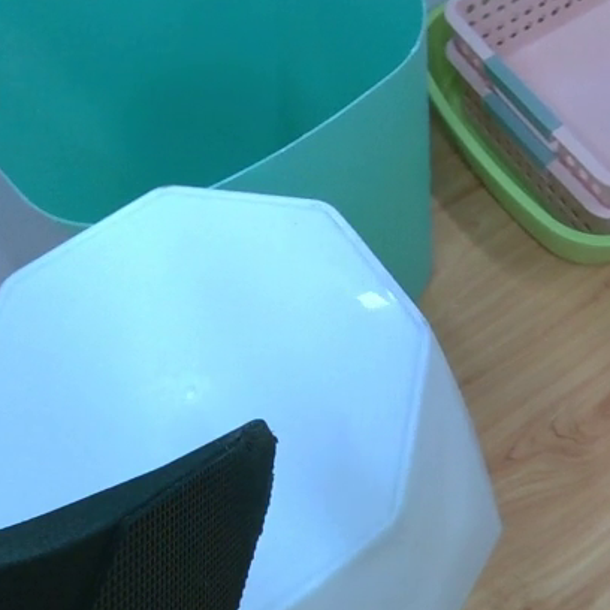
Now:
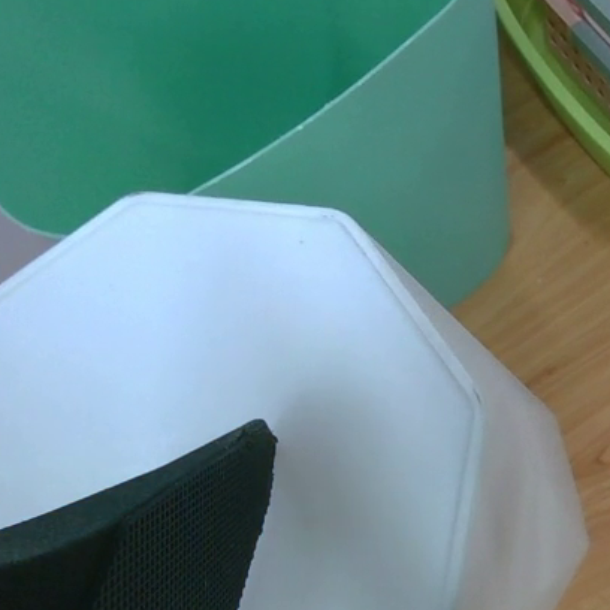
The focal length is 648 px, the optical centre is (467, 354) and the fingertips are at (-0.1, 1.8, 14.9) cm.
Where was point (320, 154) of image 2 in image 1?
[281, 186]
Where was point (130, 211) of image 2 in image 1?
[157, 201]
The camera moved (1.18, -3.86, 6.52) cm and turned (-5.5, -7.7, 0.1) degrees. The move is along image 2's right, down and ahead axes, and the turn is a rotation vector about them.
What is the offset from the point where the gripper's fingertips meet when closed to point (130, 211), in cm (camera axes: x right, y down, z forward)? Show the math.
In image 1: (157, 201)
Lens distortion: small
Without the rotation = (157, 201) rotated by (5.5, 7.7, -0.1) degrees = (251, 144)
Disparity in x = 251 - 130 = 121 px
Pixels from centre = 251 - 467 = -216 px
Depth = (focal length * move right - pixels from centre * move ahead) / disparity = (648 * 1.18 - (-216) * 6.52) / 121 = (764.64 - (-1408.32)) / 121 = 2172.96 / 121 = 18.0 cm
Right of the camera = (x - centre x) * depth / focal length = (130 - 467) * 18.0 / 648 = -9.4 cm
Down from the camera = (y - centre y) * depth / focal length = (211 - 354) * 18.0 / 648 = -4.0 cm
Offset = (right, down, depth) - fingertips = (-9.4, -4.0, 18.0) - (-0.1, 1.8, 14.9) = (-9.3, -5.8, 3.1) cm
Would the fingertips close on that exact spot? no
